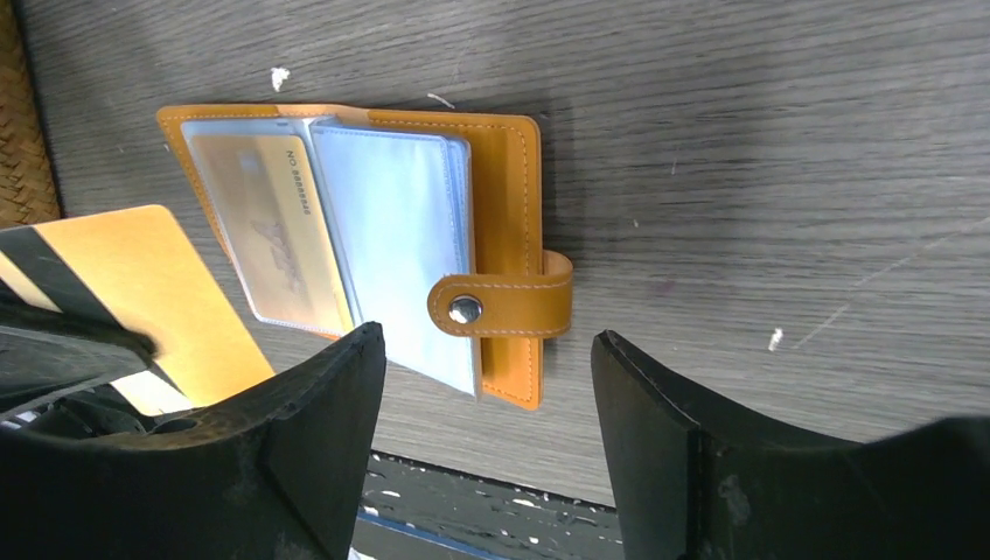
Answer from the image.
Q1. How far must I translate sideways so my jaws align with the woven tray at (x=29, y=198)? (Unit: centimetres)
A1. 24.5 centimetres left

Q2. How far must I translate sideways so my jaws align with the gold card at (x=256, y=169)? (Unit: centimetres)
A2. 8.9 centimetres left

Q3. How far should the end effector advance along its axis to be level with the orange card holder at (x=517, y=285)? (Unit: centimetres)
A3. 0.8 centimetres

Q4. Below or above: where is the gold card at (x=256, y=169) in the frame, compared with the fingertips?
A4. above

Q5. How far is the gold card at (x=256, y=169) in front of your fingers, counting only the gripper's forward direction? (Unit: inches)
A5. 2.8 inches

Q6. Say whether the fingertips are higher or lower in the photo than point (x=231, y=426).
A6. higher

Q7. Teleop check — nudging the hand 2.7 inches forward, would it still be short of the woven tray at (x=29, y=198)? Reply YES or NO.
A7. YES

